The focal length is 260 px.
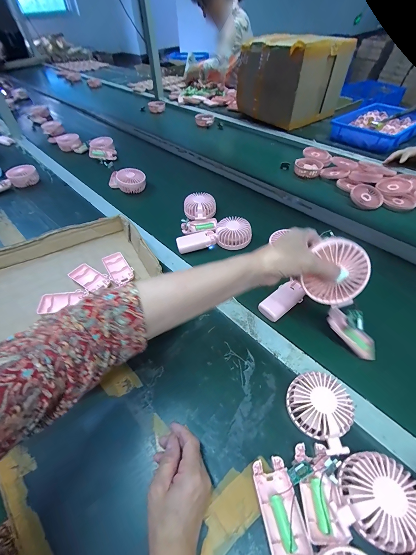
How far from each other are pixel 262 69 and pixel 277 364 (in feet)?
4.294

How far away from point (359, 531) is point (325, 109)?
1.494 metres

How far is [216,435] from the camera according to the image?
367 millimetres

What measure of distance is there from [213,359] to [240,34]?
1.964m

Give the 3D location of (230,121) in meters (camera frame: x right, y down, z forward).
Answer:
(0.111, -0.780, 1.281)

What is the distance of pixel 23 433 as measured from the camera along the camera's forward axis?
214 millimetres

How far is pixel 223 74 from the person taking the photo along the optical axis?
5.079 feet

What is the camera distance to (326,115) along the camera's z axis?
126.1 centimetres

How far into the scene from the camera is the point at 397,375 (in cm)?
46.7

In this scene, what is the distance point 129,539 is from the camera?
297 mm

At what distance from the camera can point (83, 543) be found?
11.69 inches

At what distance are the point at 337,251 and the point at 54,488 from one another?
1.561 feet

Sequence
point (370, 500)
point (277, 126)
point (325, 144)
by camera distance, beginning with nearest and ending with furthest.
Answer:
1. point (370, 500)
2. point (325, 144)
3. point (277, 126)

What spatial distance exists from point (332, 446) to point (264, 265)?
0.840 feet

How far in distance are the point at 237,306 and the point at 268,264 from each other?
219mm

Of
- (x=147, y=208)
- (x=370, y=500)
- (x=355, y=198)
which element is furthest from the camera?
(x=147, y=208)

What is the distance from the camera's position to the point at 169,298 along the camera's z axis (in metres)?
0.288

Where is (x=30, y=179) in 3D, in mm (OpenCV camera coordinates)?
(-619, -341, 895)

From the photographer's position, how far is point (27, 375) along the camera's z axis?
0.673ft

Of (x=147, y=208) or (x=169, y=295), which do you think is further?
(x=147, y=208)

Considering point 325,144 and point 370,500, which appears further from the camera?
point 325,144

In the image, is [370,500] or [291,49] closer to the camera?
[370,500]

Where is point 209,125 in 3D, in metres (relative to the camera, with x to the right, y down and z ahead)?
(0.006, -0.774, 1.305)
